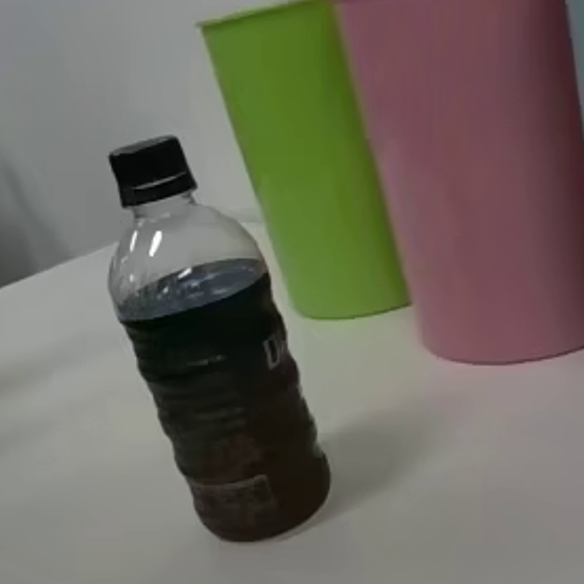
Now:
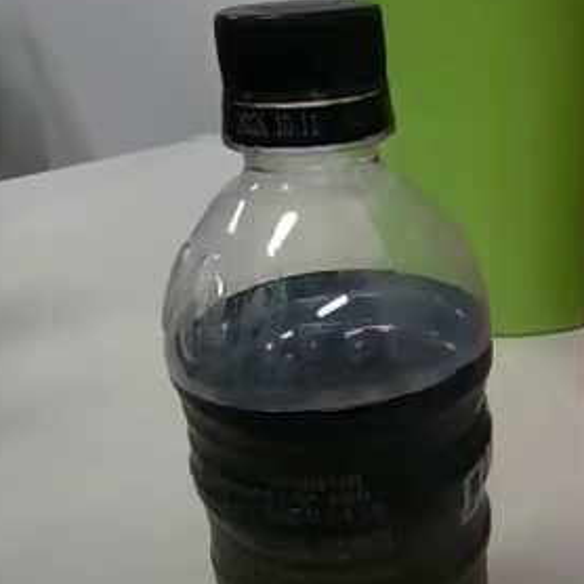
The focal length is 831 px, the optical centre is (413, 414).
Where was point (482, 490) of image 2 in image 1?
[281, 352]
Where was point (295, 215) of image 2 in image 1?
[160, 233]
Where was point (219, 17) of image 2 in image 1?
[111, 155]
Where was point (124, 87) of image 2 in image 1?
[91, 198]
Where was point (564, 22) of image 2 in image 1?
[353, 104]
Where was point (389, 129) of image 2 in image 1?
[193, 187]
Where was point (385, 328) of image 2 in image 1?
[209, 277]
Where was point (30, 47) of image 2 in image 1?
[8, 179]
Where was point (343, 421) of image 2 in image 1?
[193, 316]
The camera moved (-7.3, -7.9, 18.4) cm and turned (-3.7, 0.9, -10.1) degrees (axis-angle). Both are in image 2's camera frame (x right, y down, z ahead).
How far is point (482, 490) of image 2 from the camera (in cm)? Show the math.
Match in image 1: (281, 352)
Lens distortion: small
Without the rotation = (281, 352) rotated by (3.7, -0.9, 10.1) degrees = (284, 274)
Disparity in y = 274 - 490 = -216 px
Pixels from centre = 274 - 414 = -140 px
Depth = (focal length * move down - pixels from centre * move ahead) / disparity = (831 * (-7.9) - (-140) * 18.4) / (-216) = (-6564.9 - (-2576)) / (-216) = -3988.9 / (-216) = 18.5 cm
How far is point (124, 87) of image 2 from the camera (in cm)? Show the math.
Match in image 1: (91, 198)
Lens distortion: small
Without the rotation = (91, 198) rotated by (3.7, -0.9, 10.1) degrees = (118, 82)
Disparity in x = 118 - 124 = -6 px, too small to triangulate
Depth: about 107.9 cm
